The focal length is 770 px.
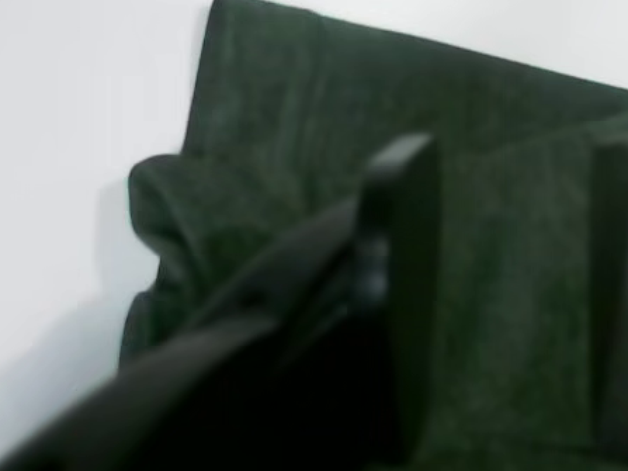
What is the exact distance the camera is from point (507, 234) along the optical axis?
19.1 centimetres

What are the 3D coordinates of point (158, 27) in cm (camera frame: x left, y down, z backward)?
(3.1, -4.5, -18.0)

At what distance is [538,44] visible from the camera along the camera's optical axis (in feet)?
0.65

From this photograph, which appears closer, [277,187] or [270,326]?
[270,326]

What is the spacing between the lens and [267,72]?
0.18m

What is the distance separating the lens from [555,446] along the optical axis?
19.2 cm

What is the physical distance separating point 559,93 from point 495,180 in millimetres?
31

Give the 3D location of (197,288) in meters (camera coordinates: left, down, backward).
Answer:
(0.023, 0.011, -0.175)

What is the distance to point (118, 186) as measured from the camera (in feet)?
0.59

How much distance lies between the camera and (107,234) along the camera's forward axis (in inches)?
7.06

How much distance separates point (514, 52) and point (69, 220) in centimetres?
11.0

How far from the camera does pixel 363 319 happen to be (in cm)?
8.8

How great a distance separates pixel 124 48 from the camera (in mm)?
179

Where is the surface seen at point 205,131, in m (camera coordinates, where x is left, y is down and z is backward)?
(0.022, -0.023, -0.180)

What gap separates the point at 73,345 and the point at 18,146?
42mm

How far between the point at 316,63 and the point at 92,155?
1.99 inches

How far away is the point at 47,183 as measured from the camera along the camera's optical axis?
17.8cm

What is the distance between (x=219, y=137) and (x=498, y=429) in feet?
0.32
